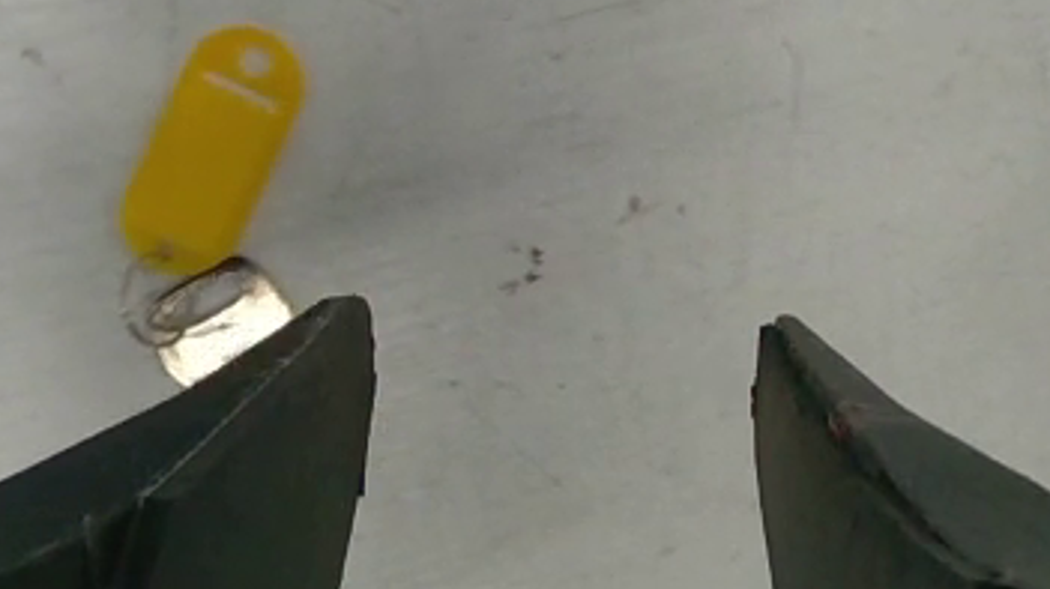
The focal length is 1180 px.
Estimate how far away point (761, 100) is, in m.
0.259
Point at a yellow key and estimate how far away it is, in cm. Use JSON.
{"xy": [234, 103], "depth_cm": 22.0}
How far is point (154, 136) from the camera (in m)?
0.216
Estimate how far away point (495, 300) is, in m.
0.246
